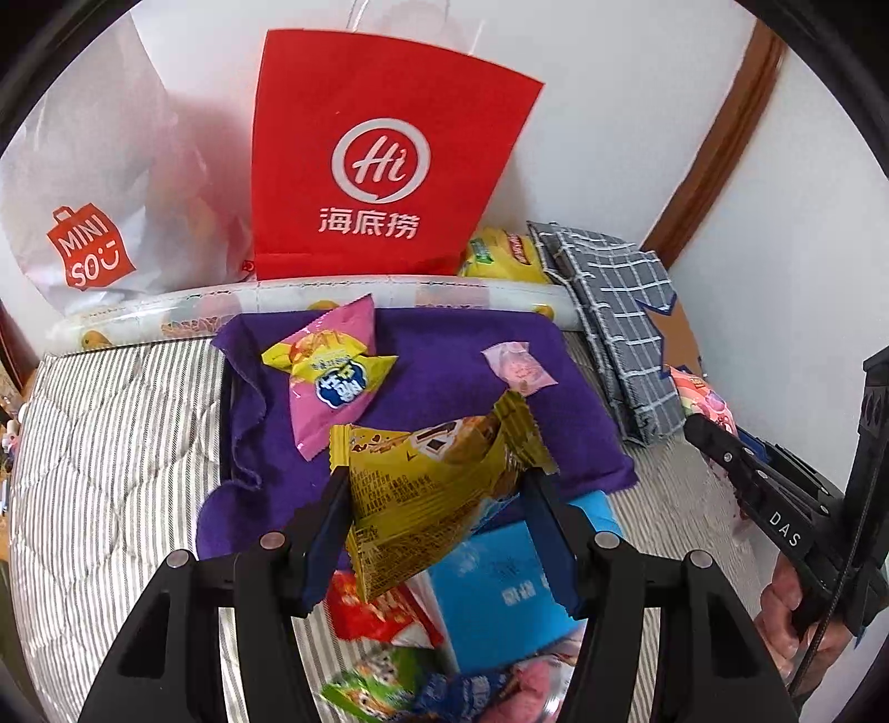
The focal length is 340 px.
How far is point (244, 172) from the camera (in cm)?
28.0
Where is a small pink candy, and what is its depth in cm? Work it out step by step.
Location: (517, 370)
Edge pixels: (500, 343), (536, 392)
Apparent size = sqrt((536 - 500)^2 + (392 - 343)^2) = 61 px
Physical size ≈ 6.2 cm
Depth = focal length * physical size / apparent size = 340 * 6.2 / 61 = 34.6 cm
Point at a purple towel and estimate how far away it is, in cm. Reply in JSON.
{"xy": [445, 356], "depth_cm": 33.7}
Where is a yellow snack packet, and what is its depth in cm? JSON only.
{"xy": [423, 490], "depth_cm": 9.4}
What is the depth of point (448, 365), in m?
0.333
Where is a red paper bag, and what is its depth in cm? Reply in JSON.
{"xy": [384, 162], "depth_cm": 24.5}
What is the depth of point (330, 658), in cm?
16.4
